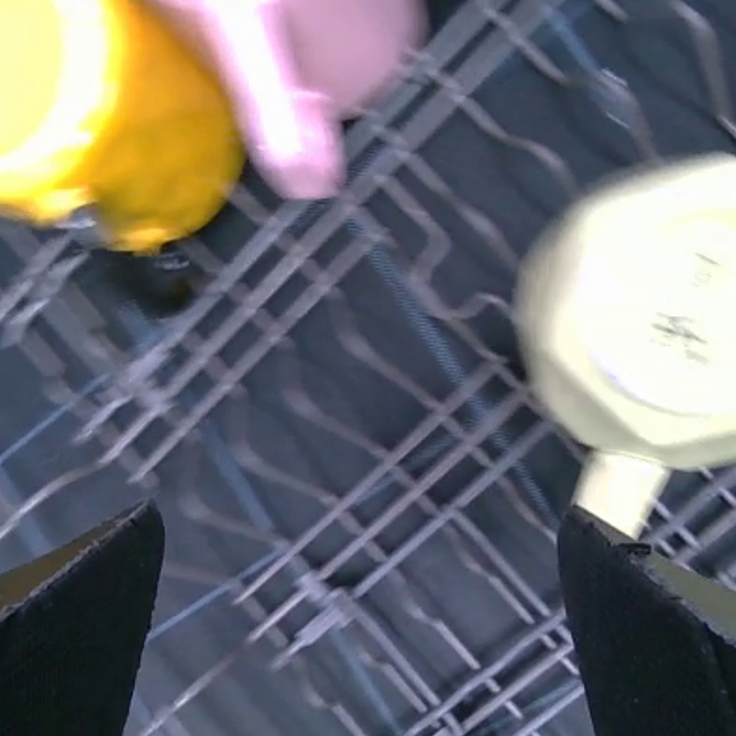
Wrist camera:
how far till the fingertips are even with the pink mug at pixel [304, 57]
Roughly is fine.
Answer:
The forward offset of the pink mug at pixel [304, 57] from the gripper's fingertips along the gripper's axis is 14 cm.
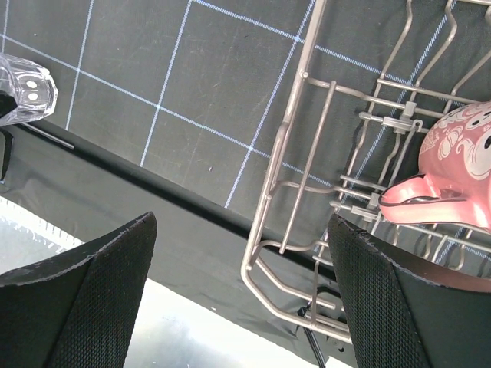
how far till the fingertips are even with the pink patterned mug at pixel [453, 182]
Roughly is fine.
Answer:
The forward offset of the pink patterned mug at pixel [453, 182] from the gripper's fingertips along the gripper's axis is 4 cm.
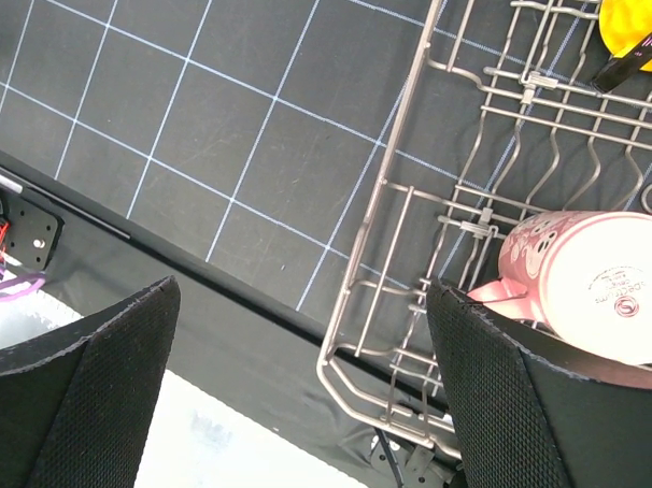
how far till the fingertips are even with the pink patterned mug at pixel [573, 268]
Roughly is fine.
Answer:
The forward offset of the pink patterned mug at pixel [573, 268] from the gripper's fingertips along the gripper's axis is 6 cm.
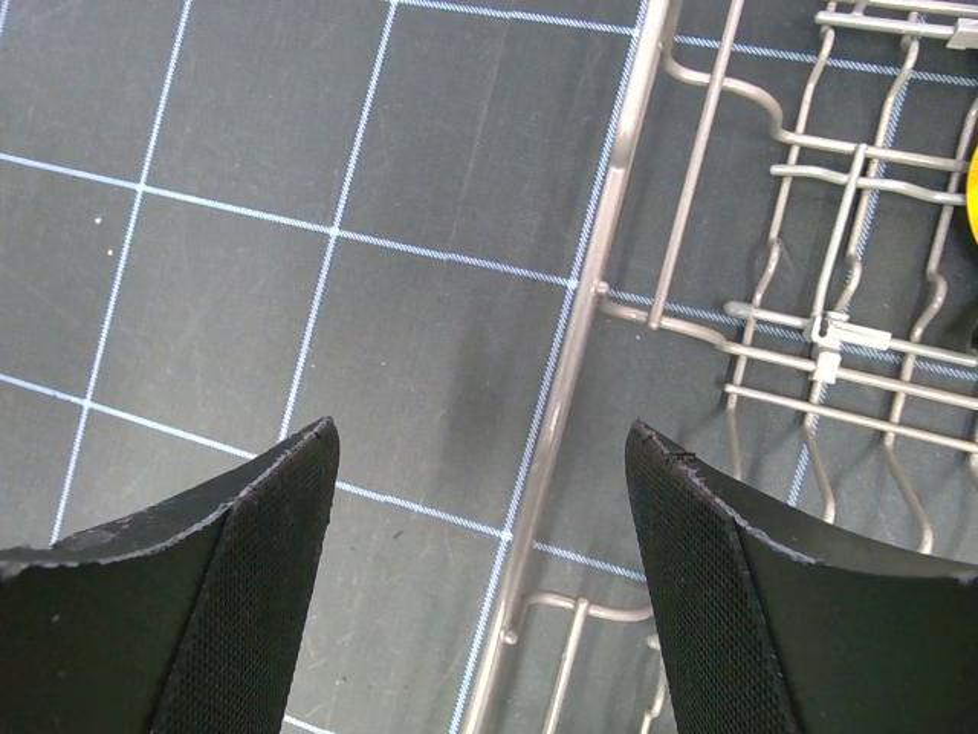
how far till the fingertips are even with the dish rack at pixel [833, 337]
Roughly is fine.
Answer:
The forward offset of the dish rack at pixel [833, 337] from the gripper's fingertips along the gripper's axis is 7 cm.
